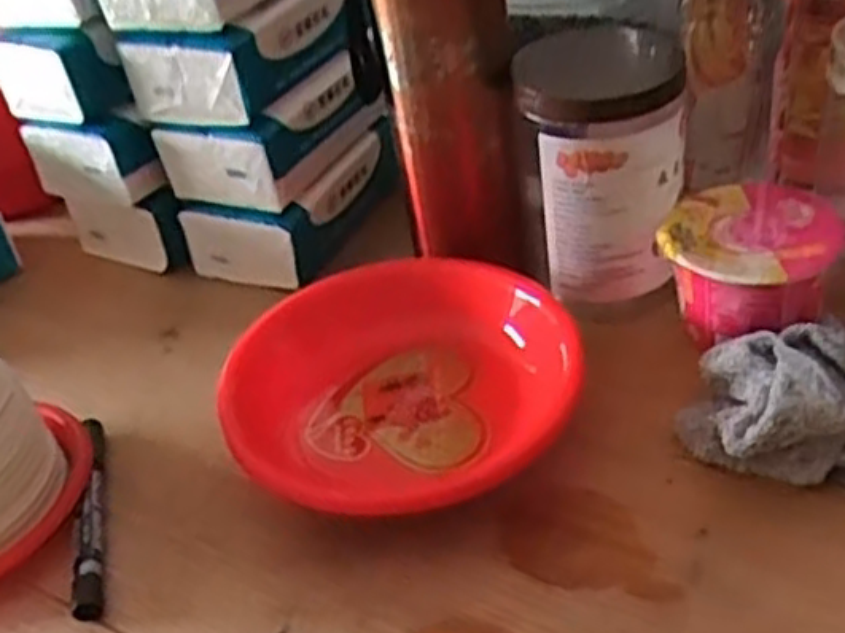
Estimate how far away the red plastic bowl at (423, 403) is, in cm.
55.8
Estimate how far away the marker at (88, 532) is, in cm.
53.2
